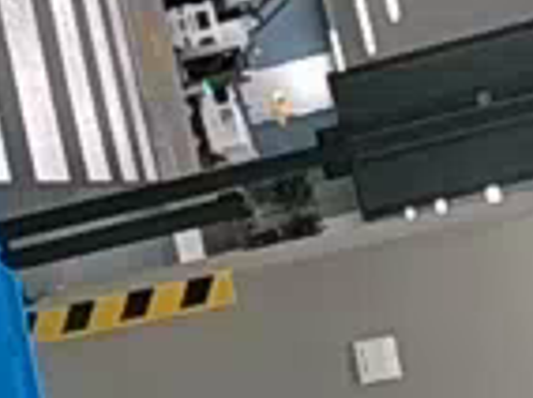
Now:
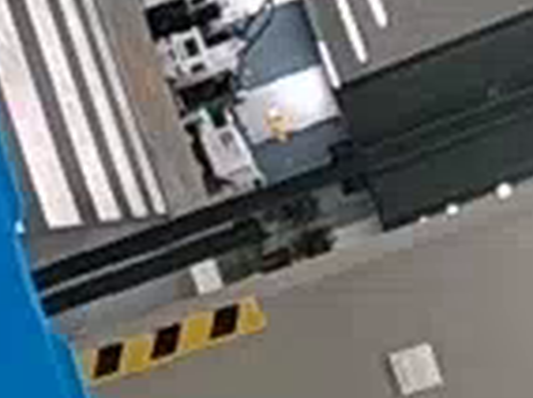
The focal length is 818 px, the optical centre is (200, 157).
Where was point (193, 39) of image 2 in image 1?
[205, 12]
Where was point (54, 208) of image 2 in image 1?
[44, 162]
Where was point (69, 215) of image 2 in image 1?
[59, 171]
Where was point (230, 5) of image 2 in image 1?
out of view
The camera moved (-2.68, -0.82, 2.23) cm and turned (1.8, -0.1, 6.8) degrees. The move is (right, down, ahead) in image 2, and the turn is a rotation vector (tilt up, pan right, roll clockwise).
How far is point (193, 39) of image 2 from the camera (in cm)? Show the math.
In image 1: (205, 12)
Lens distortion: small
Corrected for the turn = (205, 12) rotated by (-1.8, 0.1, -6.8) degrees = (191, 39)
Shift in x = 191 - 193 = -2 px, too small to triangulate
Estimated depth ≈ 861.1 cm
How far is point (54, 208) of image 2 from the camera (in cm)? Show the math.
In image 1: (44, 162)
Lens distortion: small
Corrected for the turn = (44, 162) rotated by (-1.8, 0.1, -6.8) degrees = (49, 206)
Shift in x = 49 - 54 = -5 px, too small to triangulate
Estimated depth ≈ 362.2 cm
